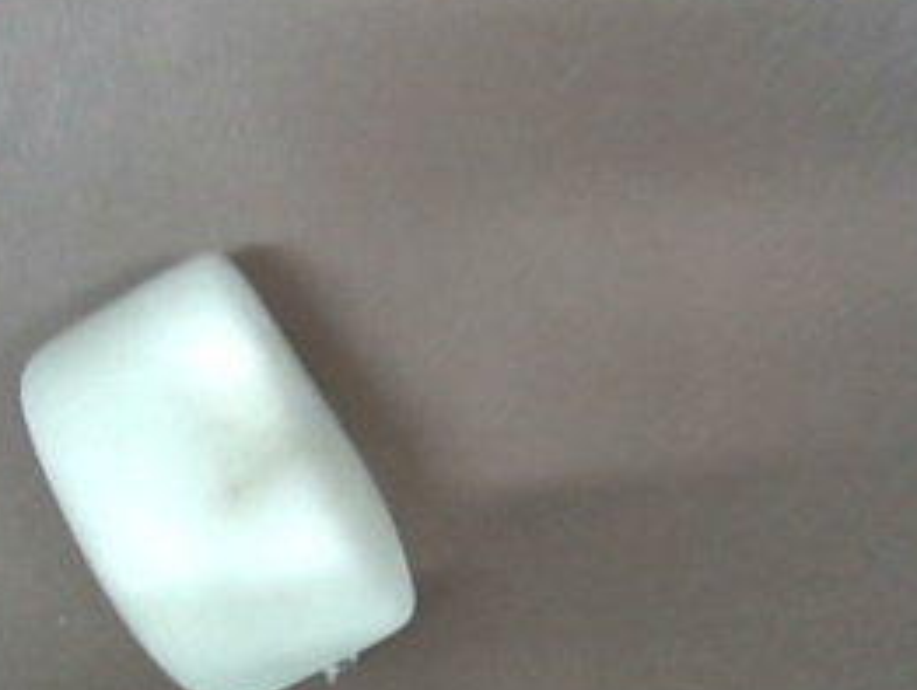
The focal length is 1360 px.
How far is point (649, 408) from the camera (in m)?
0.222
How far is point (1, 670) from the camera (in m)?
0.220
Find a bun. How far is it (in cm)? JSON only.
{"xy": [218, 481], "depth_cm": 18.6}
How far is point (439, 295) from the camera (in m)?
0.217
